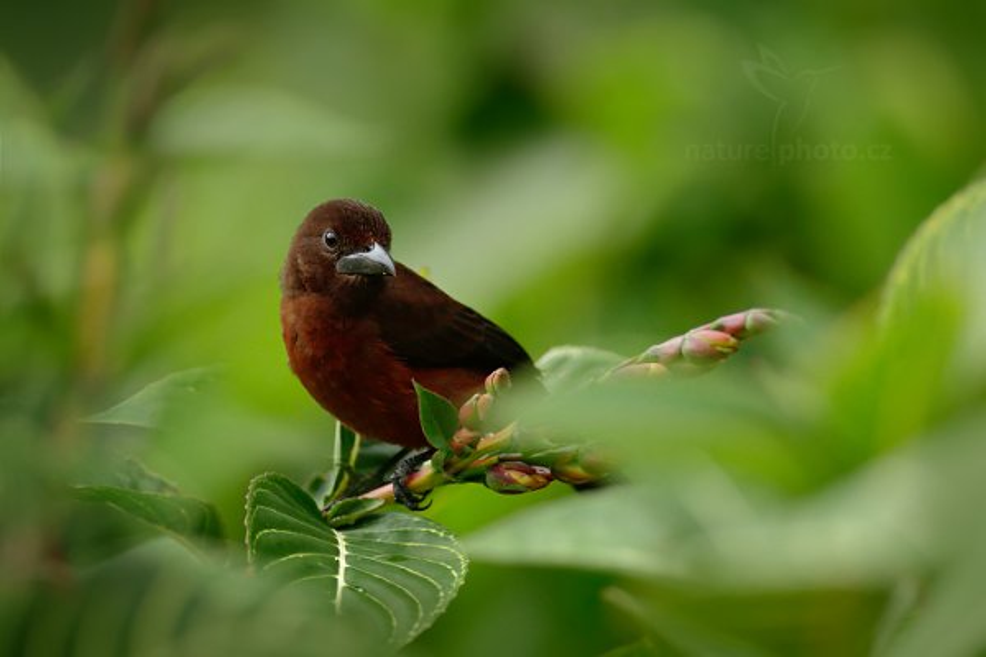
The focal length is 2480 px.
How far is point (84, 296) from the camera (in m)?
1.006
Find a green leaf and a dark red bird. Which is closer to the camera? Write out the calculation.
Green leaf: at (355, 557), depth ~ 71.3 cm
Dark red bird: at (377, 327), depth ~ 86.0 cm
Compare the depths: 71.3 < 86.0
Closer: green leaf
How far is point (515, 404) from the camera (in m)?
0.695
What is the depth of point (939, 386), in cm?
75.8
